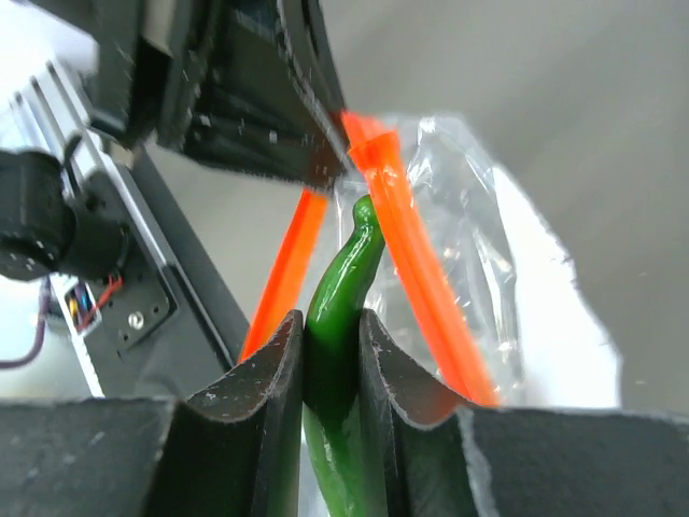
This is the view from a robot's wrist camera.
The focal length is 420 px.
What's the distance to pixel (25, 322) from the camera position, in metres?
0.449 metres
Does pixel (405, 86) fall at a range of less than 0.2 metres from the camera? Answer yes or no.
No
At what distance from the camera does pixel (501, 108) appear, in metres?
0.318 metres
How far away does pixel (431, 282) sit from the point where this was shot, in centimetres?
14.0 centimetres
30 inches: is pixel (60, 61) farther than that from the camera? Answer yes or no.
No
